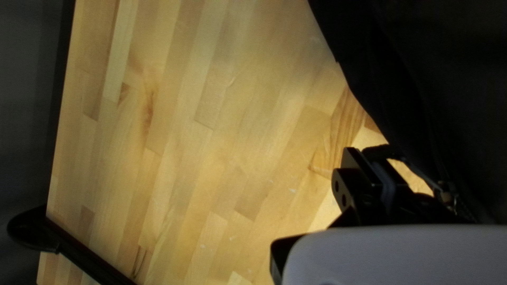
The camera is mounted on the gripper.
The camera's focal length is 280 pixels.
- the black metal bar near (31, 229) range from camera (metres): 0.44
